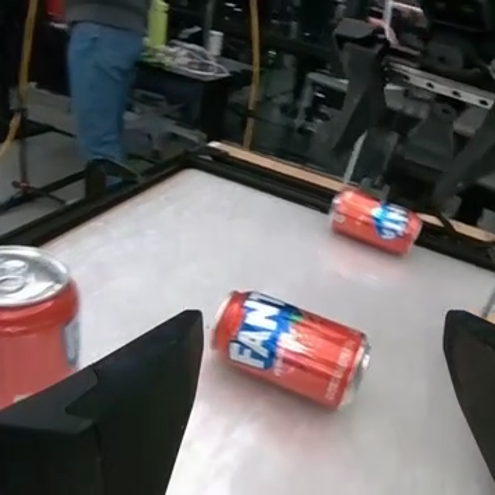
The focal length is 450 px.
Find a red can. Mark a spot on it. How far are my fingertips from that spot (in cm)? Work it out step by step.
Where the fingertips would meet: pixel (321, 328), depth ≈ 11.0 cm
Red can: pixel (290, 347), depth ≈ 34.9 cm
Forward = object depth - fingertip depth = 34.9 - 11.0 = 23.9 cm
Right of the fingertips ≈ -0.2 cm
Down from the fingertips ≈ 5.7 cm
Distance = √(forward² + right² + down²) = √(23.9² + (-0.2)² + 5.7²) = 24.6 cm
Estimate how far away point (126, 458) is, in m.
0.066
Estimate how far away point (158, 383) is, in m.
0.077
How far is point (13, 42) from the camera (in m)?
2.258
